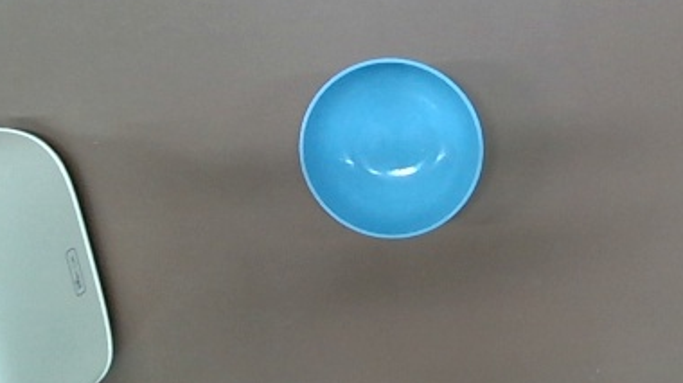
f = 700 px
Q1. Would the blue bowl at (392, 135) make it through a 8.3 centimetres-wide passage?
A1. no

